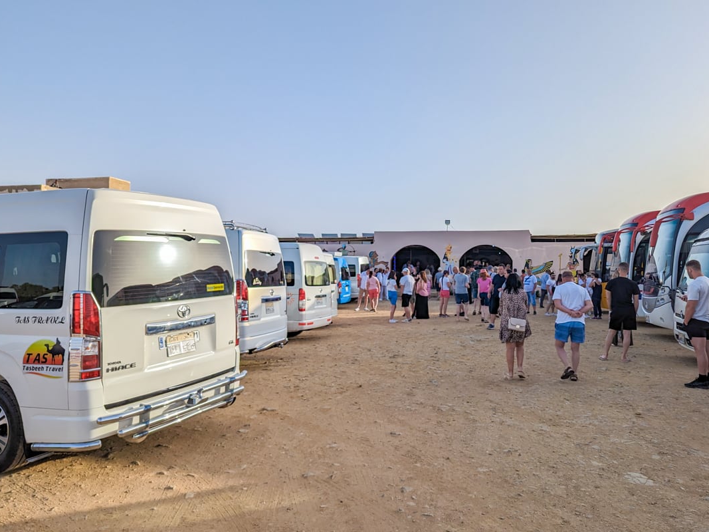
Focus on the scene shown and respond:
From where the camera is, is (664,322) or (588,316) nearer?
(664,322)

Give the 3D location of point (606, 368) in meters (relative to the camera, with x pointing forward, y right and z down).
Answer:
(8.84, 4.49, 1.82)

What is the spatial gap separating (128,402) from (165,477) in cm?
77

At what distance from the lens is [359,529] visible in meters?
3.55

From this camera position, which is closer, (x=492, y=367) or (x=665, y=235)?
(x=492, y=367)

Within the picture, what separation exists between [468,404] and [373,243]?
29290mm

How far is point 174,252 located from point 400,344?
747cm

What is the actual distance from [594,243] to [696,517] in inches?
1076

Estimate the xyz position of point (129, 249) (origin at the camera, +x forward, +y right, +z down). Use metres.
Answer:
(4.49, -1.98, -0.14)

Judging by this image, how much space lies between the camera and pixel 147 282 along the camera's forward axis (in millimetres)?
4587

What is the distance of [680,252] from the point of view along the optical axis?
491 inches

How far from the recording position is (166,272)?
482 cm

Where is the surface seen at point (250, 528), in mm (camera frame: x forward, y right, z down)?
(3575, -731, 1853)

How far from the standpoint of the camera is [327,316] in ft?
40.6

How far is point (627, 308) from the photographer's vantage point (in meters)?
9.40

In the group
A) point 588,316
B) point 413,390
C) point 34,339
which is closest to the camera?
point 34,339

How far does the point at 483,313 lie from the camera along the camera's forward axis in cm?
1863

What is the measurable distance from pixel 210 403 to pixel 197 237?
170 centimetres

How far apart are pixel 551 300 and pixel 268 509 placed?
17481 mm

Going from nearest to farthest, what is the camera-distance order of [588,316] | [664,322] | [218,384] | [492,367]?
[218,384], [492,367], [664,322], [588,316]

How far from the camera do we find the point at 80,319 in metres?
4.05

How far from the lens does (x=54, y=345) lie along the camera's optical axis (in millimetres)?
4118
